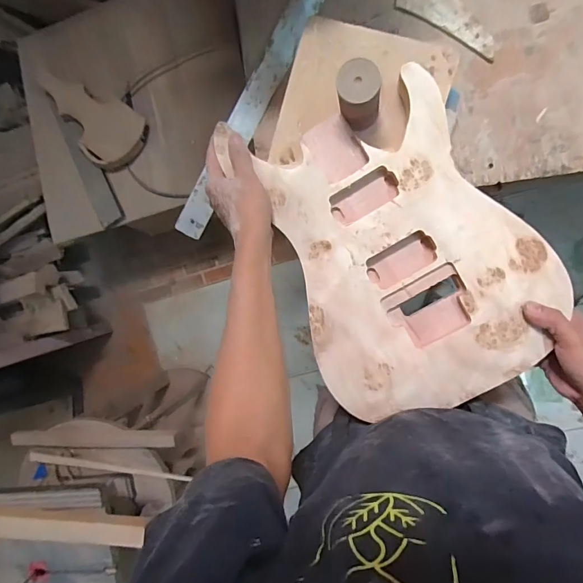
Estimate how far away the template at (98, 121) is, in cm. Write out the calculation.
Endpoints: (37, 78), (140, 153)
Actual span ≈ 35.2 cm
Span in the image = √((140 − 37)² + (153 − 78)²) = 127 px
Focal length ≈ 400 px
Depth = focal length × actual span ÷ span in the image = 400 × 35.2 ÷ 127 = 110.9 cm
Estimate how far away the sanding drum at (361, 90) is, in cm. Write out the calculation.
Endpoints: (358, 57), (358, 131)
Actual span ≈ 8.6 cm
Span in the image = 131 − 57 = 74 px
Depth = focal length × actual span ÷ span in the image = 400 × 8.6 ÷ 74 = 46.5 cm
